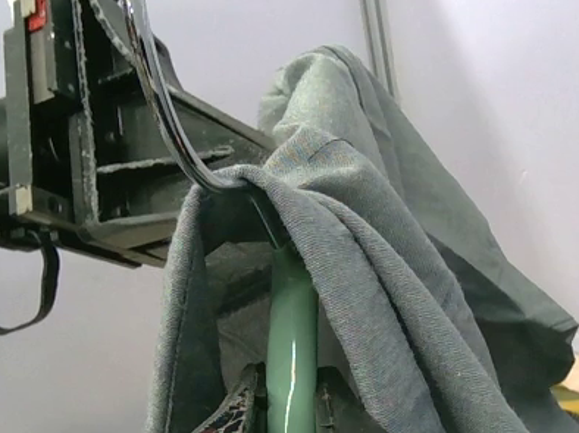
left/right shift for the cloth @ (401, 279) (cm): right by 2.4
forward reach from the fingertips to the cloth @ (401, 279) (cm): 0.6
